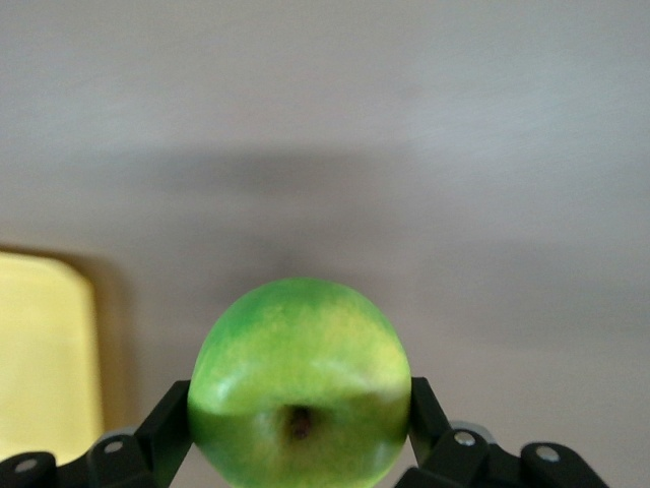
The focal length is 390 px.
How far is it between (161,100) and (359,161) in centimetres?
15.3

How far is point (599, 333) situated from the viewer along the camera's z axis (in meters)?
0.28

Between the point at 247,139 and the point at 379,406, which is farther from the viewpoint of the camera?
the point at 247,139

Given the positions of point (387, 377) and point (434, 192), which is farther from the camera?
point (434, 192)

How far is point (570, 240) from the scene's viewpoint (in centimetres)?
27.0

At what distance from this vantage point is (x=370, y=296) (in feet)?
0.99

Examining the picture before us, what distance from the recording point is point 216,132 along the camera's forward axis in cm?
28.9

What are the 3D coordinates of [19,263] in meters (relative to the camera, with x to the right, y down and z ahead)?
(-0.250, 0.015, 0.316)

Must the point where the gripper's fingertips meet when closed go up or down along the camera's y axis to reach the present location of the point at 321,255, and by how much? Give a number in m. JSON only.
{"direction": "up", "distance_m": 0.052}

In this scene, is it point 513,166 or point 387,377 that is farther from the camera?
point 513,166

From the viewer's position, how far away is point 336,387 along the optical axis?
0.388ft

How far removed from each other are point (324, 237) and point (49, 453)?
215 mm

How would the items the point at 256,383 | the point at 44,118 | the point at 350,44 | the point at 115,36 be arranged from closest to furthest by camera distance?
1. the point at 256,383
2. the point at 350,44
3. the point at 115,36
4. the point at 44,118

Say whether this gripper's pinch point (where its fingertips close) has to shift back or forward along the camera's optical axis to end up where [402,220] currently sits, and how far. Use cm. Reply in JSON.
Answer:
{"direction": "forward", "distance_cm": 12.1}

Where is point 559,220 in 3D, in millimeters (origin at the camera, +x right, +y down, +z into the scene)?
(159, -17, 268)

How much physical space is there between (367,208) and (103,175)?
21.2cm

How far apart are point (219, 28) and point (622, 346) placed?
0.36 metres

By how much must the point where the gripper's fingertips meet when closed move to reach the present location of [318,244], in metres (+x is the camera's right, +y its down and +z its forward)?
(0.004, -0.061, 0.135)

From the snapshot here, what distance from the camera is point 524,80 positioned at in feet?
0.82

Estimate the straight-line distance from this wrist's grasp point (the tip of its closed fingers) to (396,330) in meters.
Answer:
0.16

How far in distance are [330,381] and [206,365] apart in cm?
4.1

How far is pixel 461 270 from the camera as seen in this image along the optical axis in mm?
287

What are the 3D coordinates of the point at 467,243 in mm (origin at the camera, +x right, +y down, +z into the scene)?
(100, -1, 281)

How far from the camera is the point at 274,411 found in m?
0.12

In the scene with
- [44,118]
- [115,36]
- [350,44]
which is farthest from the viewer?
[44,118]

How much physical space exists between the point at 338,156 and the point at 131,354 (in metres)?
0.26

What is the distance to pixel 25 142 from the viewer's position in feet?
1.03
